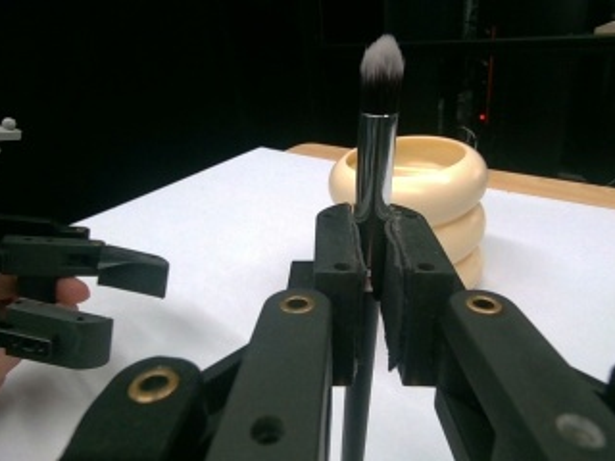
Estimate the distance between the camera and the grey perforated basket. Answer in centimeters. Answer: not in frame
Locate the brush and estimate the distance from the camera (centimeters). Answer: column 375, row 145, 9.3 centimeters
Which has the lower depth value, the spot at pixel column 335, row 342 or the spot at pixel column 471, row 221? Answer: the spot at pixel column 335, row 342
